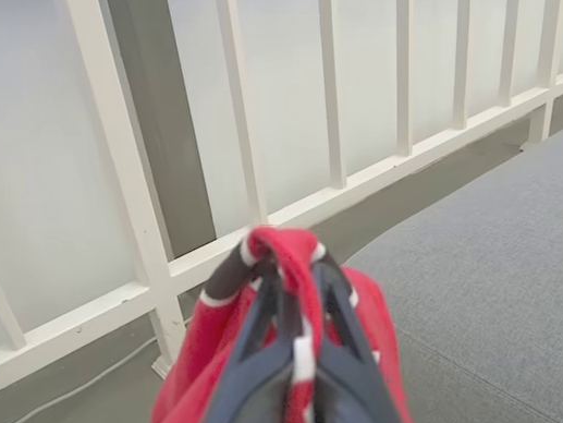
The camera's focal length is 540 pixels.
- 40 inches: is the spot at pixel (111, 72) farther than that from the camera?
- no
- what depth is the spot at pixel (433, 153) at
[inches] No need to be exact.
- About 43 inches.
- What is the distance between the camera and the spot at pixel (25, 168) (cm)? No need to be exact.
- The camera is 83 centimetres from the spot at pixel (25, 168).
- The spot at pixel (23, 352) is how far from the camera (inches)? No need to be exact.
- Close to 26 inches.
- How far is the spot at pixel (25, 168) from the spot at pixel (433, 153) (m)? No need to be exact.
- roughly 0.76 metres
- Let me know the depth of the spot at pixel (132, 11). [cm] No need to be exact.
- Roughly 82 centimetres from the viewpoint.
